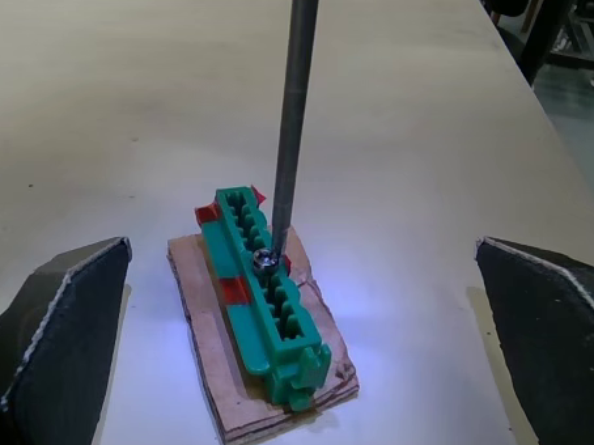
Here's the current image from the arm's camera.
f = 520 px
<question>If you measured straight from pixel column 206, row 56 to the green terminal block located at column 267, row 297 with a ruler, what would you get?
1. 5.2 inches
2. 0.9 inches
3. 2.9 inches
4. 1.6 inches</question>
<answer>1</answer>
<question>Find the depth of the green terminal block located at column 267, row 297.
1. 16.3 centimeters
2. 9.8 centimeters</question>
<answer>2</answer>
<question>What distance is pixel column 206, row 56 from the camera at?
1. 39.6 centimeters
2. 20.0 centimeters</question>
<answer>2</answer>
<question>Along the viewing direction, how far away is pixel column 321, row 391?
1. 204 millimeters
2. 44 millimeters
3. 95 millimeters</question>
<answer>3</answer>
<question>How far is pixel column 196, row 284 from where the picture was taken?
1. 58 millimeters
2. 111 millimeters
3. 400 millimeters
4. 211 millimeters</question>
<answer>2</answer>
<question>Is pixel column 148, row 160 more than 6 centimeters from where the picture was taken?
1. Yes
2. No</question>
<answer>1</answer>
